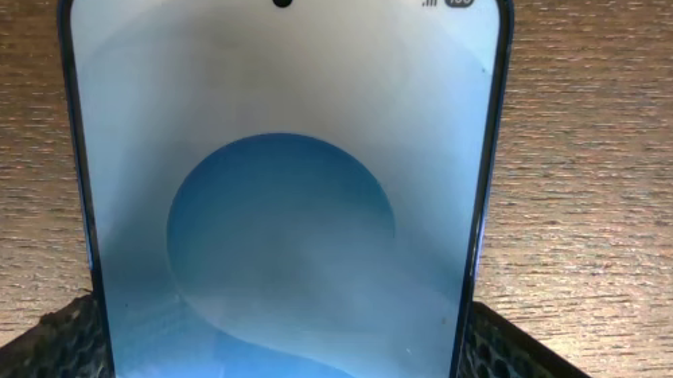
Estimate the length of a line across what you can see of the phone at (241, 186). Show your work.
Real size ≈ 7.4 cm
Edges: (80, 186), (487, 186)
Size in the image = 487 - 80 = 407 px
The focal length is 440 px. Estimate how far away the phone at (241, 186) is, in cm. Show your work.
Distance from the camera = focal length · real size / size in the image = 440 · 7.4 / 407 = 8.0 cm
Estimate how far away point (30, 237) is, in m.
0.094
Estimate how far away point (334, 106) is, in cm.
7.5
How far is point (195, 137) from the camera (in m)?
0.076
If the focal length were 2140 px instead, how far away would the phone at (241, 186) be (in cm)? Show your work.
Distance from the camera = focal length · real size / size in the image = 2140 · 7.4 / 407 = 38.9 cm
